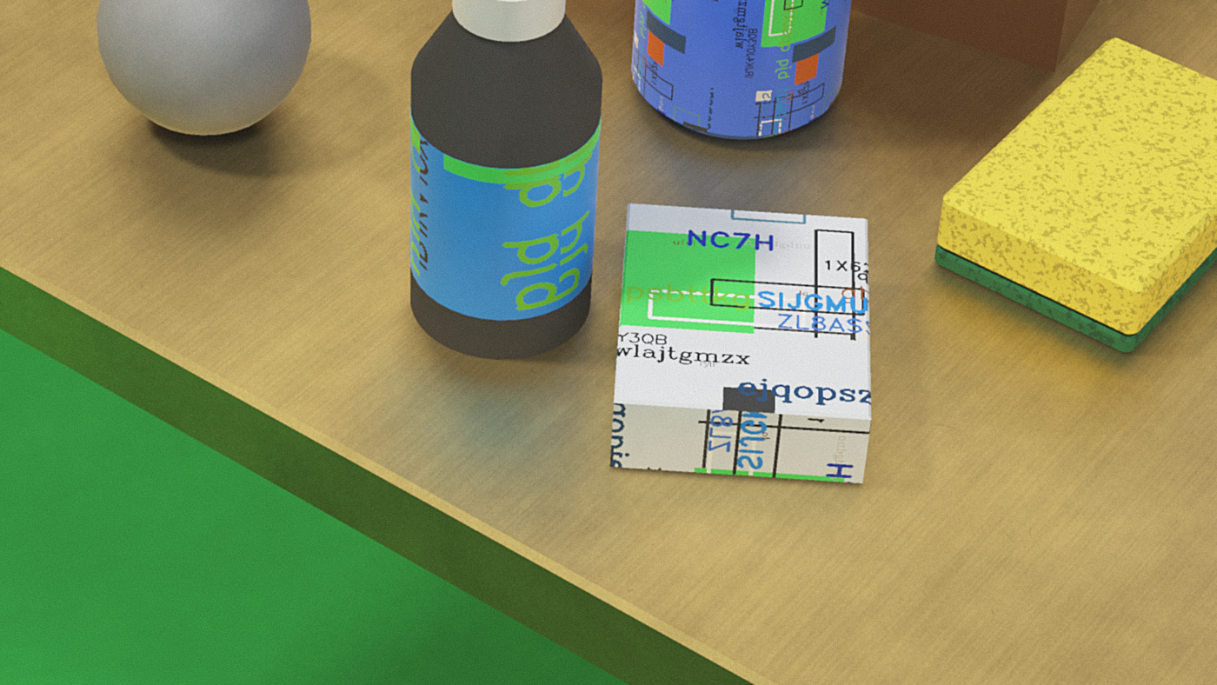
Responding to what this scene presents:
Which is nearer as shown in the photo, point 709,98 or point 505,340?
point 505,340

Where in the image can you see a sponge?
(1096,198)

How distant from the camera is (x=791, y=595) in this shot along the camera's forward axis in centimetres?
82.5

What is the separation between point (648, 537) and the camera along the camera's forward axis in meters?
0.838

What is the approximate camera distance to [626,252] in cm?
88.6

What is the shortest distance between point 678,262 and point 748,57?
0.285 ft

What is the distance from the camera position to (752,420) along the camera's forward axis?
84.2cm

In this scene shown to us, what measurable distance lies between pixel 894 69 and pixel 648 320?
0.574ft

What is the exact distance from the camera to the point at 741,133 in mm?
958

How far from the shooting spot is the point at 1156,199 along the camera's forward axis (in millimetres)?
914

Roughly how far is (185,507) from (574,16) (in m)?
0.824

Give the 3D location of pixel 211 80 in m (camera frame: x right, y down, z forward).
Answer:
(-0.116, -0.077, 0.918)

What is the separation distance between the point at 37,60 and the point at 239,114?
0.288 feet

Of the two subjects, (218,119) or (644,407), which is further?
(218,119)

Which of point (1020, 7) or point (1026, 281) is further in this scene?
point (1020, 7)

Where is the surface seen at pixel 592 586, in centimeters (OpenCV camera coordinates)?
(-0.4, 6.4, 82.5)

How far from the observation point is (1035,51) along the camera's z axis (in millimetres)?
999

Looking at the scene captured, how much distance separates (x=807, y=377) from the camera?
85.0 centimetres
